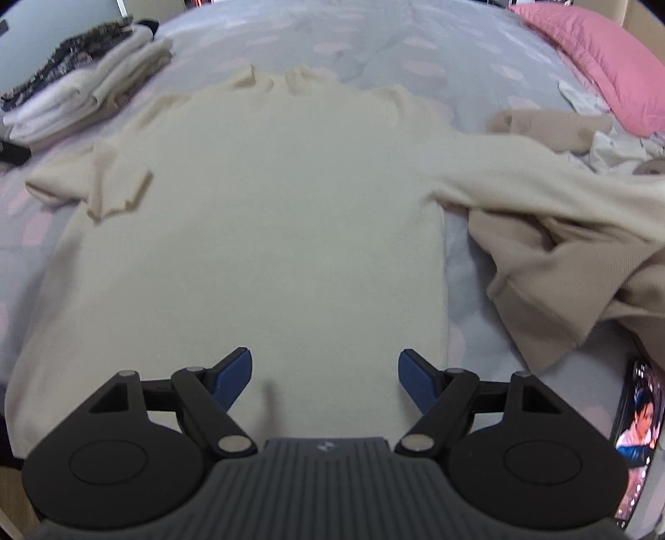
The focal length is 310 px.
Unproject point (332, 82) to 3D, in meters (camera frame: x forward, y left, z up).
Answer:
(0.349, -0.006, 0.258)

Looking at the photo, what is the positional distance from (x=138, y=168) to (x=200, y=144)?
0.078 metres

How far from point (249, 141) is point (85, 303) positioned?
0.227 metres

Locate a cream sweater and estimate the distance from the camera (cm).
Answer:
(270,216), 24.2 cm

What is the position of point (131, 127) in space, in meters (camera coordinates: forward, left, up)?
(0.330, 0.272, 0.212)

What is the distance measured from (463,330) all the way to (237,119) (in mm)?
326

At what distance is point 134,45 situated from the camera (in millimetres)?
392

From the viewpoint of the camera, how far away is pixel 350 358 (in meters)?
0.188

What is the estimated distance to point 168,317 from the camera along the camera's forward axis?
8.06 inches

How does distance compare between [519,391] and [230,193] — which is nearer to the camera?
[519,391]

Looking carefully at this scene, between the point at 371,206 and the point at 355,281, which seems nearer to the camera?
the point at 355,281

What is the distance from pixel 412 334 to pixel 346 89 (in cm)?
31.4

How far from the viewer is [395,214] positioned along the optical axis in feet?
0.769

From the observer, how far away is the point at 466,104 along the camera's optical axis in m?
0.342

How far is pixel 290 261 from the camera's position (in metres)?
0.221

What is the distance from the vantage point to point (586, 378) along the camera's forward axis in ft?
0.557

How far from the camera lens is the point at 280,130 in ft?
0.991

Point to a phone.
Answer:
(636, 432)

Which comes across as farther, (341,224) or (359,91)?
(359,91)
